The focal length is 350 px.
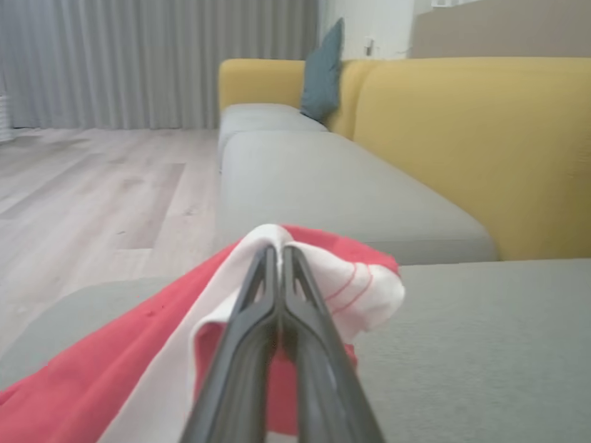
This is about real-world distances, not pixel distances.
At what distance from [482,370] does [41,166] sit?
262.4 centimetres

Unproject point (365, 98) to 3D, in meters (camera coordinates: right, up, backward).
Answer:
(0.302, 0.538, -1.548)

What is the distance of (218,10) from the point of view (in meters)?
3.281

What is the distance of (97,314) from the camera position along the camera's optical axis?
39.2cm

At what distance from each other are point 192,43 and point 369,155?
2.868 meters

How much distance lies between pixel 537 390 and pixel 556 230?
1.627 ft

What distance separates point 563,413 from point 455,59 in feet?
3.471

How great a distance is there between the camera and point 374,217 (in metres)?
0.726

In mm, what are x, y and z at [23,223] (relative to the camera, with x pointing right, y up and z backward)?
(-1154, -8, -1393)

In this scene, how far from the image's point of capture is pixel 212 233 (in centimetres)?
142.2

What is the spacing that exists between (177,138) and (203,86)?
29.68 inches

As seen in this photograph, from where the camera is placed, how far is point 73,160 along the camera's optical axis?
2.315 metres

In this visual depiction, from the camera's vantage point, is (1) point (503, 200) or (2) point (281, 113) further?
(2) point (281, 113)

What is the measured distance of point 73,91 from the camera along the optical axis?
10.812 ft

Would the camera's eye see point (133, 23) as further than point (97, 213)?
Yes

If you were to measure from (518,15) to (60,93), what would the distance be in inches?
148.10

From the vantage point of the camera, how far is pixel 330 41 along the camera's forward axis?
6.075 ft

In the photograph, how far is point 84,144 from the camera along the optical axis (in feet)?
9.115

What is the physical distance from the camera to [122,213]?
155.3 cm

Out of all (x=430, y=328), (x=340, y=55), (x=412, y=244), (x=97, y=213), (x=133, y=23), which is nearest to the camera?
(x=430, y=328)

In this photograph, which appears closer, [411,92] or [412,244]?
[412,244]

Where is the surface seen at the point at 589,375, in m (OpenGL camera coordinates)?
(0.274, -0.144, -0.325)

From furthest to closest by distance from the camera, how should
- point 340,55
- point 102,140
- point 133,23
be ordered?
point 133,23 > point 102,140 > point 340,55
